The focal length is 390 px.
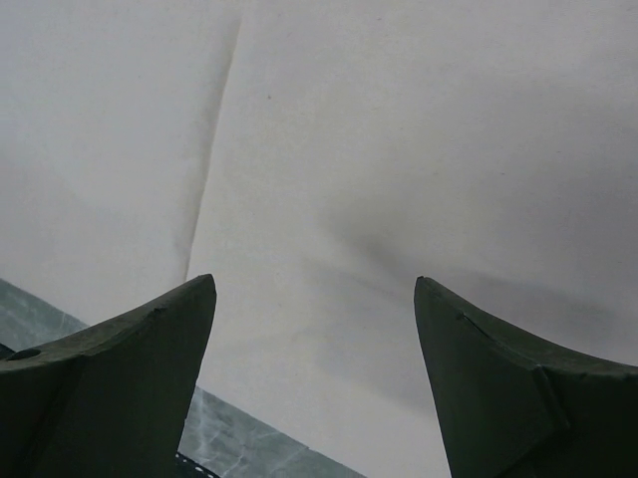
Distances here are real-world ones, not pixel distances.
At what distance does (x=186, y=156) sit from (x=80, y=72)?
3.36 inches

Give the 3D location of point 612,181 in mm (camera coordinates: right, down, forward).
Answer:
(120, -23, 163)

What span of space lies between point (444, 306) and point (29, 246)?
0.308m

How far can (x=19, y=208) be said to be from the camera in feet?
0.912

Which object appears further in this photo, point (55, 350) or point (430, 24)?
point (430, 24)

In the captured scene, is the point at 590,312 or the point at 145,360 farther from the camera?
the point at 590,312

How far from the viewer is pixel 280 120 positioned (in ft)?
0.658

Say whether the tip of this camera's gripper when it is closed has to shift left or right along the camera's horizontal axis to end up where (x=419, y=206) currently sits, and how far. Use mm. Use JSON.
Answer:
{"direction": "right", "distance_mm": 50}

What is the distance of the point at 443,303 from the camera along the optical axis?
4.39 inches

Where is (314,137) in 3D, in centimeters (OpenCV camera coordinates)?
(-0.6, -5.0, 19.8)

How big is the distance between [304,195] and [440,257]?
0.076 m

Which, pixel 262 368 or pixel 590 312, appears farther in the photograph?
pixel 262 368

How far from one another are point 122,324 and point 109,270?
199 mm

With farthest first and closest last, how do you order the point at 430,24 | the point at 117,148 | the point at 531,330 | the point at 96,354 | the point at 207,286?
1. the point at 117,148
2. the point at 531,330
3. the point at 430,24
4. the point at 207,286
5. the point at 96,354

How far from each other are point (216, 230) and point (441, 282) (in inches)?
5.09

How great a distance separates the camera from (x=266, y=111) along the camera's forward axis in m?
0.202

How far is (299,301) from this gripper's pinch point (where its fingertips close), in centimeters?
7.9

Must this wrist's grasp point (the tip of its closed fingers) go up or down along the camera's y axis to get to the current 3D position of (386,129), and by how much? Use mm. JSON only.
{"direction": "up", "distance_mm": 69}

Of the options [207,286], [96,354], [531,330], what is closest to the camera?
[96,354]

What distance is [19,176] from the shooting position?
26.9 cm

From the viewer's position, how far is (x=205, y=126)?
21.5 cm

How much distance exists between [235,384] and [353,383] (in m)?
0.082

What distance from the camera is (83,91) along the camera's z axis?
0.234 m

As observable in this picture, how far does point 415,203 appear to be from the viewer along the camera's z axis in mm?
191

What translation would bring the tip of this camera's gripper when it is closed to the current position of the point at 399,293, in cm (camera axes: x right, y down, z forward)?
(4.3, 1.1, 5.6)

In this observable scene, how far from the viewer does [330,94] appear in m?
0.189

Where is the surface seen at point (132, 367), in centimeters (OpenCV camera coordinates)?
(-4.4, 2.9, 8.7)
